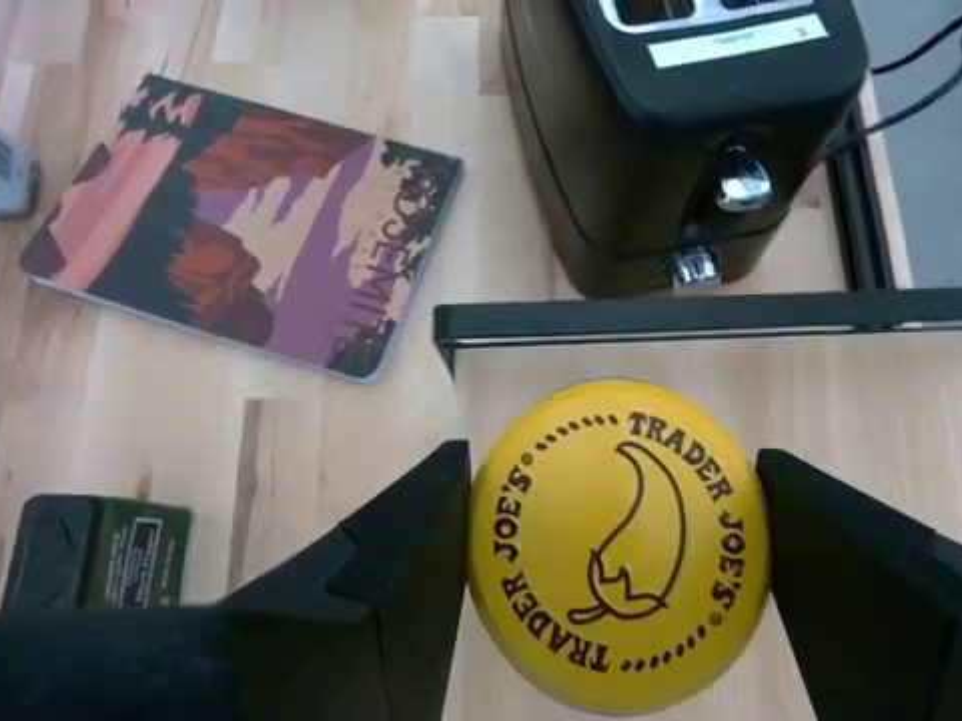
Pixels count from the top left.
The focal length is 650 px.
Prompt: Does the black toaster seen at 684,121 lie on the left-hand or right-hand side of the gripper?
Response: right

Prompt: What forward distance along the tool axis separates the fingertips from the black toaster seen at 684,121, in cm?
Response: around 17.0 cm

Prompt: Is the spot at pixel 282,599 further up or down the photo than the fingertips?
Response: down

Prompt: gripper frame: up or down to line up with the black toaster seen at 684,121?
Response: up

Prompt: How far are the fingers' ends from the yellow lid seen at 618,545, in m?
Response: around 0.016 m

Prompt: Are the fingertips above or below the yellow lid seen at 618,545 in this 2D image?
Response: above

